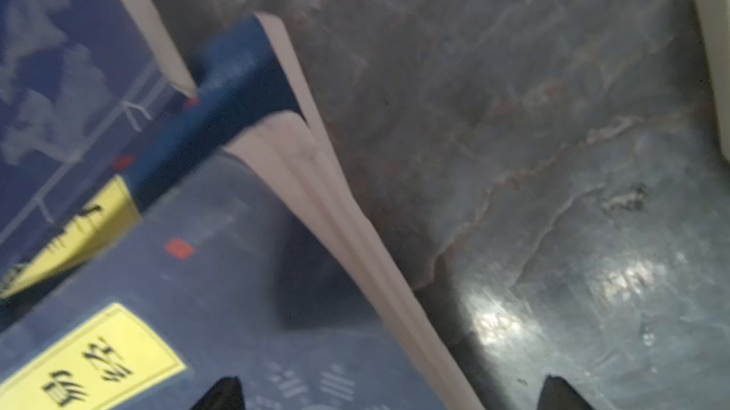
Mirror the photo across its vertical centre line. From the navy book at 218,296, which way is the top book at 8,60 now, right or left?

right

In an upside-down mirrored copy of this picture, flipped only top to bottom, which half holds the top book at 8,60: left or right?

left

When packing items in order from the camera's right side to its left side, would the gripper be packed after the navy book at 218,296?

no

